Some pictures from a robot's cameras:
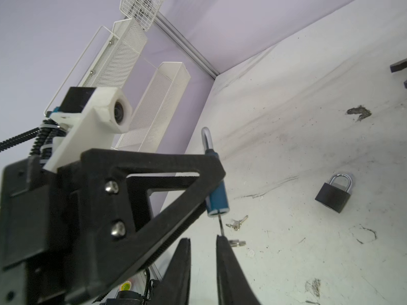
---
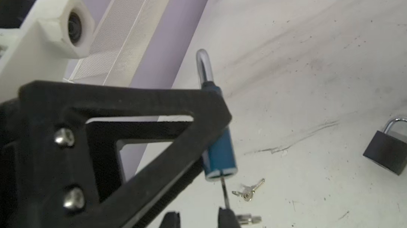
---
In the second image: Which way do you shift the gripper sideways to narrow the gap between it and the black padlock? right
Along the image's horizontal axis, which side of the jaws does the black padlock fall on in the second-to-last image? right
